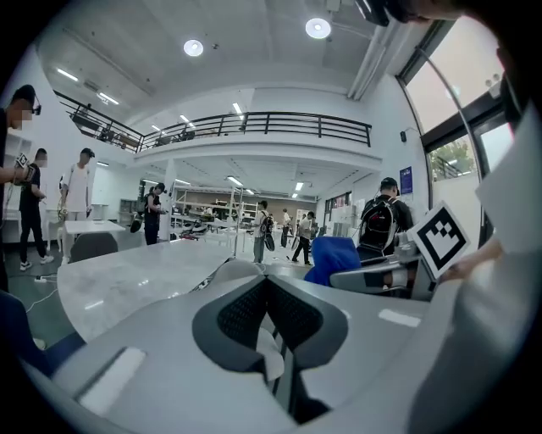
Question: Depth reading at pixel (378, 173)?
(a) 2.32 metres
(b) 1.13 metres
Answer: (a)

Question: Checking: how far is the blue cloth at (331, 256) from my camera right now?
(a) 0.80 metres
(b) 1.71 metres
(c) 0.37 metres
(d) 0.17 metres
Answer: (d)

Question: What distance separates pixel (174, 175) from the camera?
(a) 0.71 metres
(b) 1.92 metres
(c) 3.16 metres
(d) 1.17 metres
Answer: (c)

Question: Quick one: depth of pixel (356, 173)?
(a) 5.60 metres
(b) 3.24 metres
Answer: (b)

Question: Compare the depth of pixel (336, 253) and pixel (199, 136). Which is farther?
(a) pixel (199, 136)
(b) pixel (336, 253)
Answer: (a)

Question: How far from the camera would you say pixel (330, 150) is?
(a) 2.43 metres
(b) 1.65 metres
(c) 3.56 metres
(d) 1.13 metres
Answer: (a)

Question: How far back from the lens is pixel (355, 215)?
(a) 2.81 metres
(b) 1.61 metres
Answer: (a)

